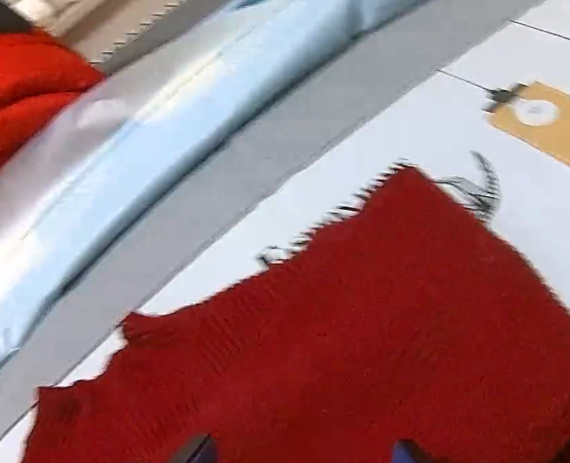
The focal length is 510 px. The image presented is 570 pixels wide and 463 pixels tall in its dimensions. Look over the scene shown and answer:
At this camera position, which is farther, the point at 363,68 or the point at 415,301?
the point at 363,68

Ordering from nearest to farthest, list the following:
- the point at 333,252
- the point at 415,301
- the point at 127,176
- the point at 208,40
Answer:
the point at 415,301 < the point at 333,252 < the point at 127,176 < the point at 208,40

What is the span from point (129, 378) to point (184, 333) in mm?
55

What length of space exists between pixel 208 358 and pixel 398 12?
45.0cm

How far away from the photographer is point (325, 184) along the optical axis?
0.404 meters

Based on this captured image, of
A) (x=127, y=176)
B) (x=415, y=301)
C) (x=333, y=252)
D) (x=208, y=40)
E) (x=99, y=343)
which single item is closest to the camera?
(x=415, y=301)

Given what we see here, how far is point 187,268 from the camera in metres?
0.422

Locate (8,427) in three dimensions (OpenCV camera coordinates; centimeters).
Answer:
(-27.1, 17.6, 41.4)

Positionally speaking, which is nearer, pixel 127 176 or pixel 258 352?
pixel 258 352

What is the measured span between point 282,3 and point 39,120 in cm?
34.7

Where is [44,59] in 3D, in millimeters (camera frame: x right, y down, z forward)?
(-341, -260, 652)

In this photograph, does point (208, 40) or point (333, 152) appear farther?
point (208, 40)

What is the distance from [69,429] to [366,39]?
48.0 centimetres

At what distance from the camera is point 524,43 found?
40.8cm

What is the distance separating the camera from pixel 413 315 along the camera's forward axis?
0.251 m

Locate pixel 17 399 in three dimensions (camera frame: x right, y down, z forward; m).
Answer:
(-0.267, 0.154, 0.434)

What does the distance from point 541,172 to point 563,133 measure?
0.141ft

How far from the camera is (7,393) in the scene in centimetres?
45.0

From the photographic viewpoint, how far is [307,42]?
547mm

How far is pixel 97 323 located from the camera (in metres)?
0.441

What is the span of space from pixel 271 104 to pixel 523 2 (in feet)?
0.956

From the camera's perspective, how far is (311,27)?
0.550 meters

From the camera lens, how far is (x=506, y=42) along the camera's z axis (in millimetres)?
422
